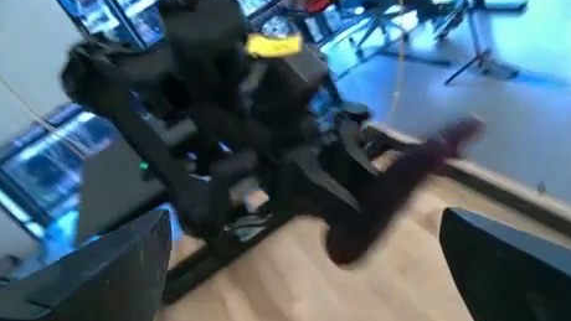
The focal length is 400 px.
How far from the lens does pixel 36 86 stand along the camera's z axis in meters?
2.79

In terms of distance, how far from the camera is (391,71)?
3256 mm

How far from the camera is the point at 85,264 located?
0.237 feet

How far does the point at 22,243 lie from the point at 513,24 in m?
4.10

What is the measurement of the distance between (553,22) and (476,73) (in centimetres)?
63.6

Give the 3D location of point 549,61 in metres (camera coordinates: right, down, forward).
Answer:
(1.557, -0.587, 2.396)

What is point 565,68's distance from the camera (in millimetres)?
2279

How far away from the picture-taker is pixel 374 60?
140.33 inches

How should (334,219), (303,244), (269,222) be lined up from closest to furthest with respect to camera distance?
1. (334,219)
2. (303,244)
3. (269,222)

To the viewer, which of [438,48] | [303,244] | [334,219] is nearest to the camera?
[334,219]

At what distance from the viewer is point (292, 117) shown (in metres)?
0.32

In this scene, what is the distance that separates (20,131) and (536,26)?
145.39 inches

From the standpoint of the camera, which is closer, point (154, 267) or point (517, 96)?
point (154, 267)

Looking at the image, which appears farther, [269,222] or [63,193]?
[63,193]

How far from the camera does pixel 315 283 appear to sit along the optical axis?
2.020 feet

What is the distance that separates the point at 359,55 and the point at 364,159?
3.56 m

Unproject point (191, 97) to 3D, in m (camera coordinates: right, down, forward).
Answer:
(-0.084, -0.057, 0.359)

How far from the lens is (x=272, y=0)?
2.75m

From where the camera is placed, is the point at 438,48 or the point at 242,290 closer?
the point at 242,290

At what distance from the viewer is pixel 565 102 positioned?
2.07 m

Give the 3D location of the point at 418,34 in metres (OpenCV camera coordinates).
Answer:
(1.167, -1.110, 3.544)

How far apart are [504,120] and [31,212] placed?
3.36 m

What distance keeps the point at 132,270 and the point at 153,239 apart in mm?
11
